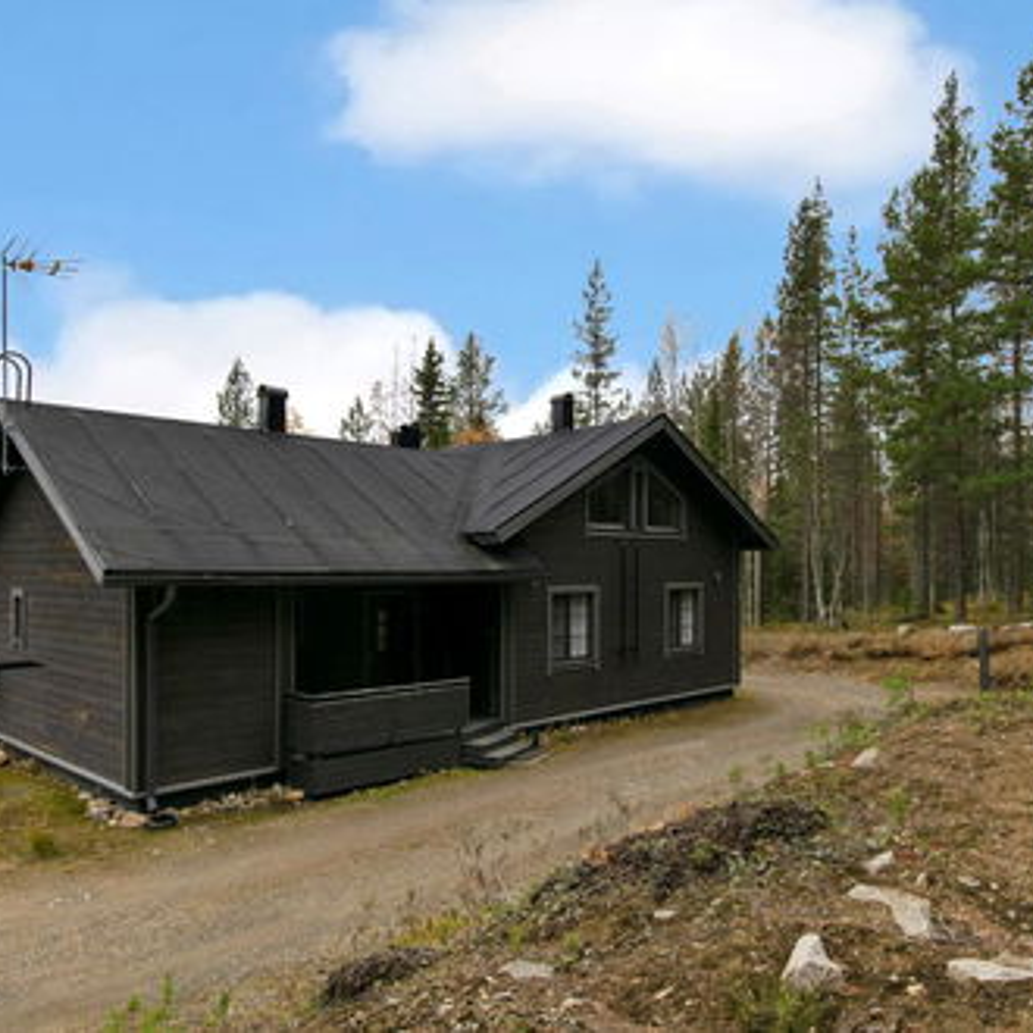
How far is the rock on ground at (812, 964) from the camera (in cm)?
384.8
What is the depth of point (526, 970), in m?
4.516
